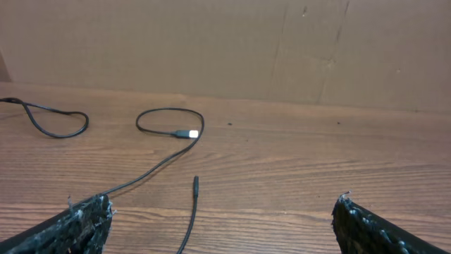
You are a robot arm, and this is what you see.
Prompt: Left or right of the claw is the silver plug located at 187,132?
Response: Left

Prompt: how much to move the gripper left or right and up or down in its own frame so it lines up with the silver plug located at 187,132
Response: Left: 7.4 cm and down: 13.1 cm

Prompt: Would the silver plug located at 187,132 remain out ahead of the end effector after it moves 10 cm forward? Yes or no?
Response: Yes

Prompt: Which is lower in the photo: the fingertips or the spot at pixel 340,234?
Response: The spot at pixel 340,234

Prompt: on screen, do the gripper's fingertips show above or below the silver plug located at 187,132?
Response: Below

